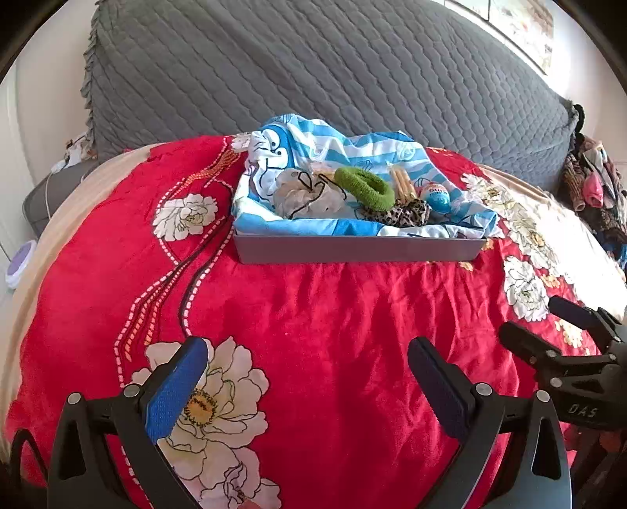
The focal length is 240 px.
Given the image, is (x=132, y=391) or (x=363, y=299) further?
(x=363, y=299)

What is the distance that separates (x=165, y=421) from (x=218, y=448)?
0.321ft

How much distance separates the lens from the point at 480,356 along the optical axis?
0.619ft

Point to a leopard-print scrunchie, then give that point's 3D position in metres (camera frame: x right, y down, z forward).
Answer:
[404, 213], at (0.116, -0.066, 0.272)

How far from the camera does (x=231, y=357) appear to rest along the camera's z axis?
0.175 m

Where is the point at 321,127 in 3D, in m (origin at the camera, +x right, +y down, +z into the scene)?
(0.020, -0.230, 0.345)

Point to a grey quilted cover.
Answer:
(314, 67)

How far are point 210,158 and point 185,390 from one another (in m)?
0.368

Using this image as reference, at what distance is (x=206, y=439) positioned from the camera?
0.419 feet

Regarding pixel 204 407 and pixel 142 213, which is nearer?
pixel 204 407

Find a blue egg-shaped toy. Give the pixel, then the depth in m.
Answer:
(437, 198), 0.278 m

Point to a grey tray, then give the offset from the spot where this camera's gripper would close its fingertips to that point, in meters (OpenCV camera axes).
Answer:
(357, 251), offset (0.051, -0.053, 0.120)

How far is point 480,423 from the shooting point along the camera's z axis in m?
0.050

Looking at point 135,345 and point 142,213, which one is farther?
point 142,213

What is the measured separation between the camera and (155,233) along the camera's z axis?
0.777 ft

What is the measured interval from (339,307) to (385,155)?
0.920 ft

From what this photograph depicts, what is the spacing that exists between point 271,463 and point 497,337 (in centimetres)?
25.6

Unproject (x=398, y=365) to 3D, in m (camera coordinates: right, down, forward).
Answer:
(0.078, 0.085, 0.186)

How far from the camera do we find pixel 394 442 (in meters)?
0.140

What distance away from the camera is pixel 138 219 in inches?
9.61

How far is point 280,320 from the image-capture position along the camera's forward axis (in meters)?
0.203

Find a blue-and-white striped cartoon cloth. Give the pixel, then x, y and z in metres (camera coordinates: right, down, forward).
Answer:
(314, 137), at (0.008, -0.213, 0.350)

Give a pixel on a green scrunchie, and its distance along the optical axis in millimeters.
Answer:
(365, 188), 249 millimeters
